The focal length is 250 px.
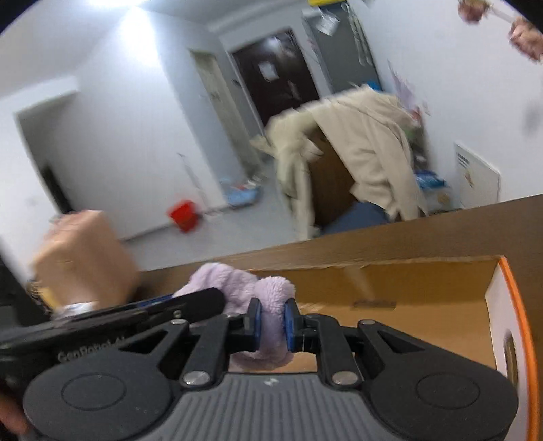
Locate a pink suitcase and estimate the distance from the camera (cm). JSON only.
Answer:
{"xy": [81, 254], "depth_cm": 41.3}

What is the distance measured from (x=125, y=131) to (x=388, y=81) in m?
2.87

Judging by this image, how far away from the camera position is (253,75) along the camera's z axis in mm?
3661

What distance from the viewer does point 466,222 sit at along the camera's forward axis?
34.2 cm

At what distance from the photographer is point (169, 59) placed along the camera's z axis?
2011 mm

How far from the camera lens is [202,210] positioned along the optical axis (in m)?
2.90

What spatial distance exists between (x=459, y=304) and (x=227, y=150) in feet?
10.41

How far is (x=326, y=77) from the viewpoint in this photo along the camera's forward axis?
2196 mm

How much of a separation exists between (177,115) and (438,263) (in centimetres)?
268.6

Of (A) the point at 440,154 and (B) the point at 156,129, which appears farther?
(B) the point at 156,129

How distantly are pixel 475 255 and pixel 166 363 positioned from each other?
1.303 ft

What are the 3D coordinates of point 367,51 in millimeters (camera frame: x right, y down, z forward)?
(962, -1992, 1890)

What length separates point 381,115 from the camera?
28.07 inches

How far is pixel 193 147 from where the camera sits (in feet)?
8.00

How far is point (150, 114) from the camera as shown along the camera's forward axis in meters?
2.24

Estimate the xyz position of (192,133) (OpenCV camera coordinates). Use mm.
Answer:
(-838, -1163, 2345)

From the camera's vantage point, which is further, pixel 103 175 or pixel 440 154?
pixel 103 175

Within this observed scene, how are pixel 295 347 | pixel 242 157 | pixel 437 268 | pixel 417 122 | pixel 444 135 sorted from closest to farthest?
pixel 295 347
pixel 437 268
pixel 444 135
pixel 417 122
pixel 242 157
